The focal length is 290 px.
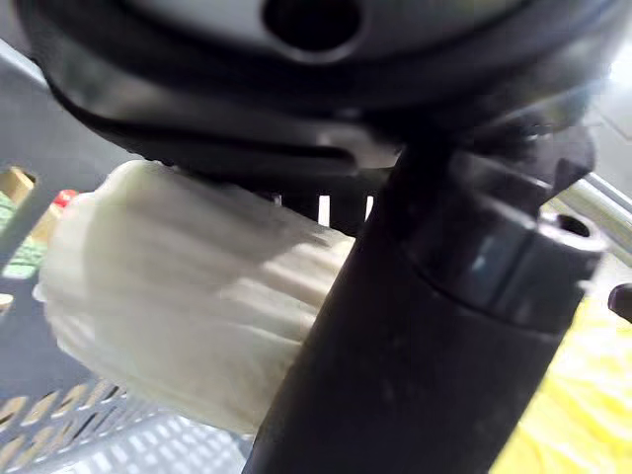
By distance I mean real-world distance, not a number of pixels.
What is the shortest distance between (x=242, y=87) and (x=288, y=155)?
1.5 centimetres

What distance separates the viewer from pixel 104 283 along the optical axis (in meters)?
0.069

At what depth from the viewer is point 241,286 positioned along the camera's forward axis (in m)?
0.070

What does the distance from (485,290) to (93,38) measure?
0.069 metres

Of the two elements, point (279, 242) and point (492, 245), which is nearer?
point (492, 245)

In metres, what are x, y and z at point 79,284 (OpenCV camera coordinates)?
(-0.059, 0.007, 0.069)

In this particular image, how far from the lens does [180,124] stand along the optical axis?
5.5cm

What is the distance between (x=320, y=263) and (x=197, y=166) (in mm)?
36

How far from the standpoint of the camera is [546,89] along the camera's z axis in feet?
0.150

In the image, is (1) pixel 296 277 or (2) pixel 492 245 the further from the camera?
(1) pixel 296 277

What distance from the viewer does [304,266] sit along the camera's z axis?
0.073 meters

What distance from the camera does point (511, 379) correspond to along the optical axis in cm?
4.9

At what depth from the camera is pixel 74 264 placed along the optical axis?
0.069 m

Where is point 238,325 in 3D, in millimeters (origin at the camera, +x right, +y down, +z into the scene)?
(-22, 17, 70)

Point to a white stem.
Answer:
(177, 296)

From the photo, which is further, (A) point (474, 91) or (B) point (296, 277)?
(B) point (296, 277)

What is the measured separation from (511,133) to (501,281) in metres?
0.028

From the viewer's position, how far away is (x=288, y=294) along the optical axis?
72mm
